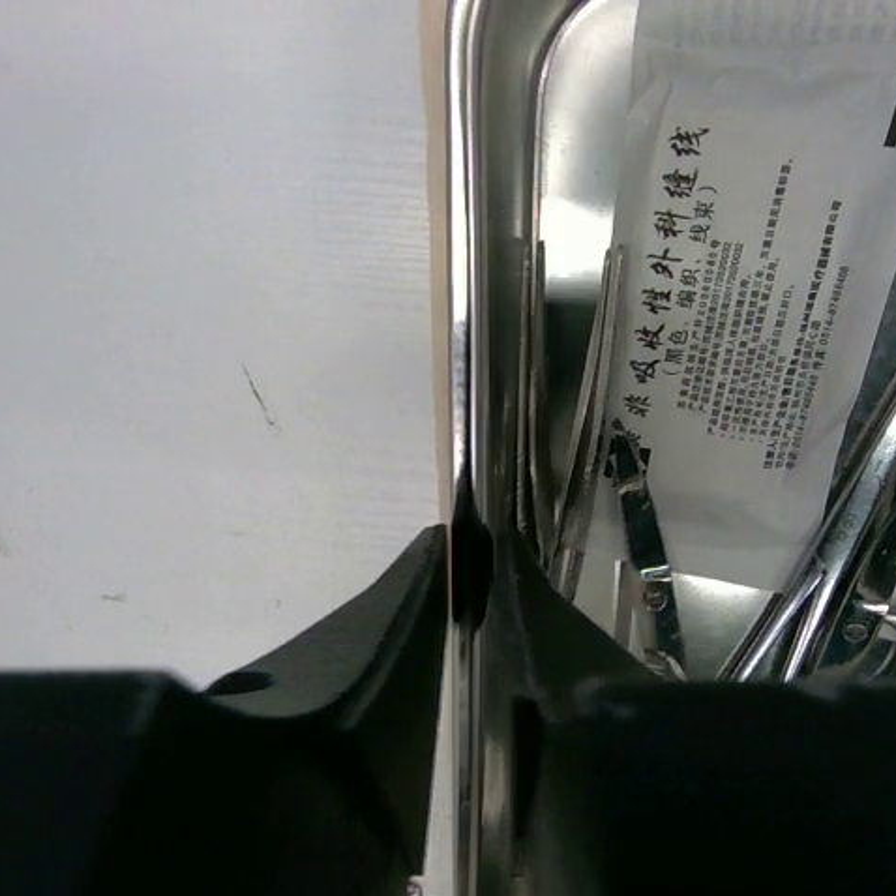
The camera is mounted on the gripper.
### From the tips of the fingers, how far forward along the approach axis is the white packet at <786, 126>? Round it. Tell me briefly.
Still 6 cm.

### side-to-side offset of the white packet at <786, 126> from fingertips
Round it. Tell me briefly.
Roughly 6 cm right for the white packet at <786, 126>.

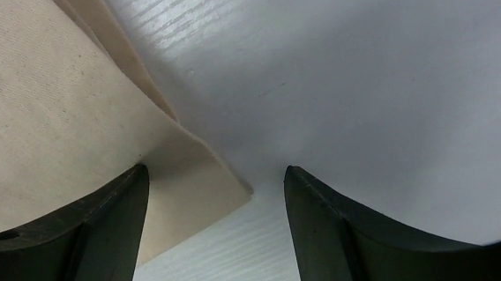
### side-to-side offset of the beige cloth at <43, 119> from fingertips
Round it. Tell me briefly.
Roughly 7 cm left for the beige cloth at <43, 119>.

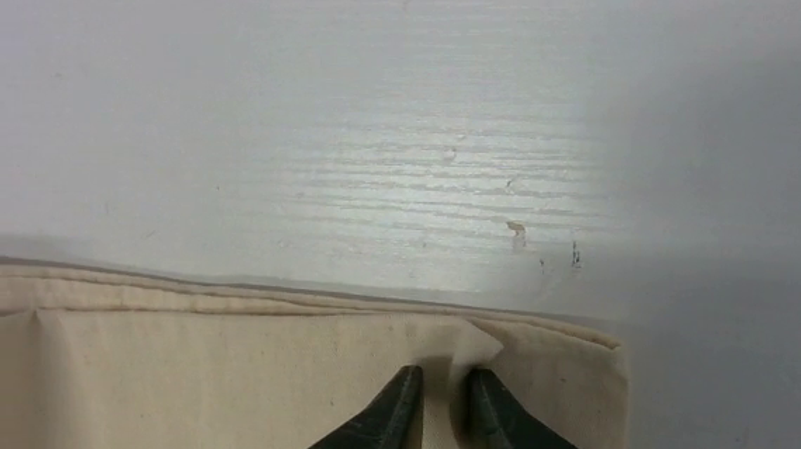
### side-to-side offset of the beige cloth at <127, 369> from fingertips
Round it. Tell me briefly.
Roughly 10 cm left for the beige cloth at <127, 369>.

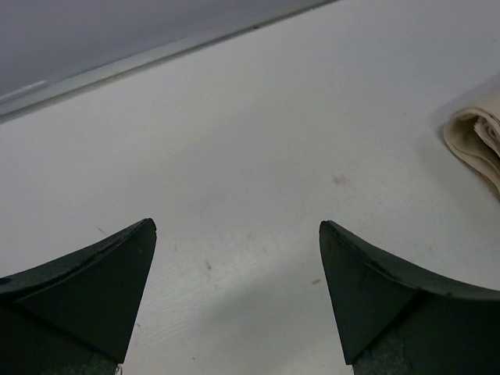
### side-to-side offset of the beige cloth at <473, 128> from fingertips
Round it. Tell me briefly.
Roughly 29 cm right for the beige cloth at <473, 128>.

